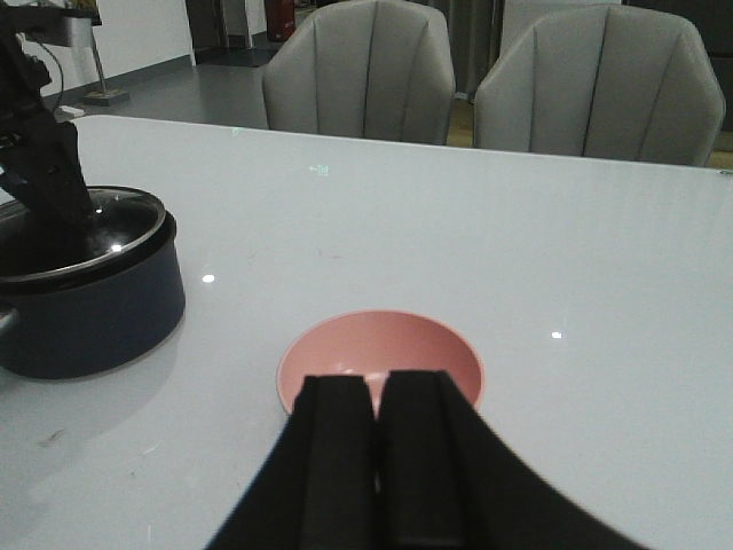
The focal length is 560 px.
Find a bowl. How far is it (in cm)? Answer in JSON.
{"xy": [372, 343], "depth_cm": 42.2}
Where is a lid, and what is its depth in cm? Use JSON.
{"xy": [37, 249], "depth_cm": 42.4}
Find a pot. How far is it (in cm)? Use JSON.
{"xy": [93, 292], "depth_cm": 40.6}
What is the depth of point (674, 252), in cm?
61.0
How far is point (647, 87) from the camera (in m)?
1.150
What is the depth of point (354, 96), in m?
1.422
